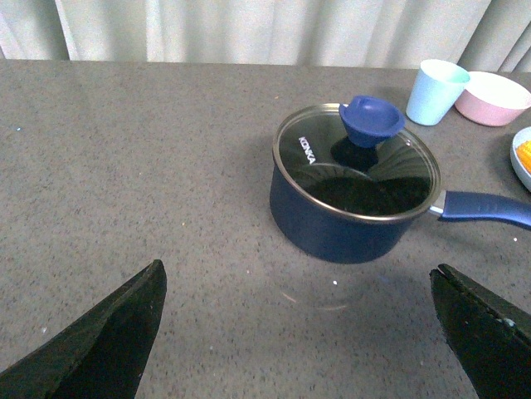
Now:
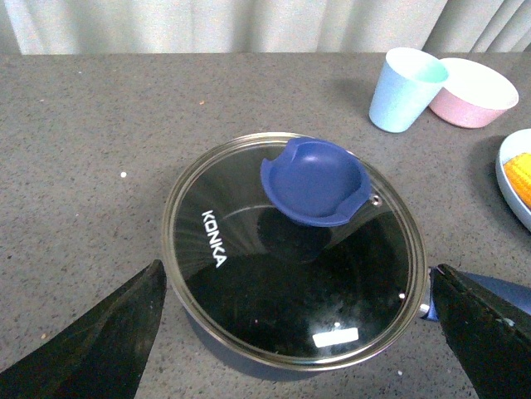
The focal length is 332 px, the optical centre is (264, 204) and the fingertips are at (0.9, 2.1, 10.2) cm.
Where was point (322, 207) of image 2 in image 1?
[375, 129]
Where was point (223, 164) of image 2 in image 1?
[307, 120]
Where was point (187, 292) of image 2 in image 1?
[290, 177]
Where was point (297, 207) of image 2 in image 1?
[361, 128]
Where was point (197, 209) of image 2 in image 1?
[294, 136]
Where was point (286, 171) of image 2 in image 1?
[354, 112]
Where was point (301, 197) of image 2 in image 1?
[363, 124]
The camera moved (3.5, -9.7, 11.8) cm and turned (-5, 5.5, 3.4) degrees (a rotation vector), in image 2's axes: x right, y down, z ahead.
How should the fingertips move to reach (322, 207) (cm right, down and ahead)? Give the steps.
Match in image 1: (375, 129)
Lens distortion: small
Corrected for the turn = (375, 129) rotated by (5, -5.5, -3.4) degrees = (337, 95)
Shift in y = 95 − 207 = -112 px
Pixels from centre = 95 − 204 = -109 px
Depth = (focal length × move down − pixels from centre × move ahead) ÷ shift = (332 × (-9.7) − (-109) × 11.8) ÷ (-112) = (-3220.4 − (-1286.2)) ÷ (-112) = -1934.2 ÷ (-112) = 17.3 cm
Right of the camera = (x − centre x) × depth ÷ focal length = (322 − 264) × 17.3 ÷ 332 = 3.0 cm
Down from the camera = (y − centre y) × depth ÷ focal length = (207 − 204) × 17.3 ÷ 332 = 0.2 cm
From the fingertips = (right, down, depth) − fingertips = (3.0, 0.2, 17.3) − (0.9, 2.1, 10.2) = (2.1, -1.9, 7.1) cm
Would closing now pinch that exact spot? no
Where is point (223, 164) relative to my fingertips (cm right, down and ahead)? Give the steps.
Match in image 1: (307, 120)
Lens distortion: small
Corrected for the turn = (307, 120) rotated by (5, -5.5, -3.4) degrees = (270, 88)
Shift in y = 88 − 164 = -76 px
Pixels from centre = 88 − 204 = -116 px
Depth = (focal length × move down − pixels from centre × move ahead) ÷ shift = (332 × (-9.7) − (-116) × 11.8) ÷ (-76) = (-3220.4 − (-1368.8)) ÷ (-76) = -1851.6 ÷ (-76) = 24.4 cm
Right of the camera = (x − centre x) × depth ÷ focal length = (223 − 264) × 24.4 ÷ 332 = -3.0 cm
Down from the camera = (y − centre y) × depth ÷ focal length = (164 − 204) × 24.4 ÷ 332 = -2.9 cm
From the fingertips = (right, down, depth) − fingertips = (-3.0, -2.9, 24.4) − (0.9, 2.1, 10.2) = (-3.9, -5.0, 14.2) cm
Would closing now pinch that exact spot? no
